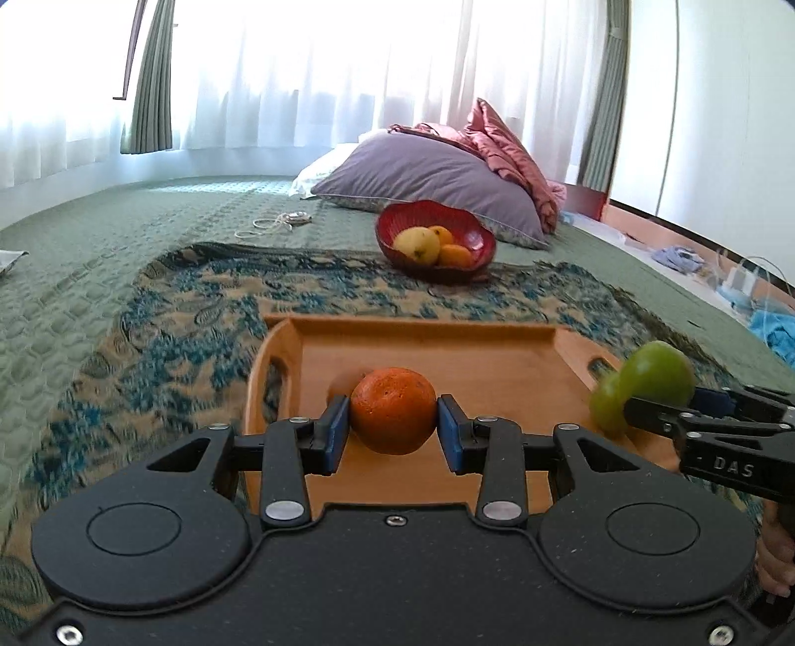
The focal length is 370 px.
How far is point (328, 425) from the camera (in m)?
0.11
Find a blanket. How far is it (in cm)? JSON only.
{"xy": [487, 137], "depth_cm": 113.0}
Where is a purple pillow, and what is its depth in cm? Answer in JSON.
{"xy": [396, 167], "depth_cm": 99.2}
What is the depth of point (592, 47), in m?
1.36
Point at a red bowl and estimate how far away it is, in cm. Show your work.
Position in the image: (470, 234)
Edge pixels: (375, 224), (492, 259)
Size in the image = √((492 − 375)² + (259 − 224)²) = 122 px
Real size ≈ 20.9 cm
Depth = focal length × real size / size in the image = 370 × 20.9 / 122 = 63.4 cm
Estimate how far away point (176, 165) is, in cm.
142.2
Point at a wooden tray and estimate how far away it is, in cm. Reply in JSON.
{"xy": [528, 375], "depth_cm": 36.5}
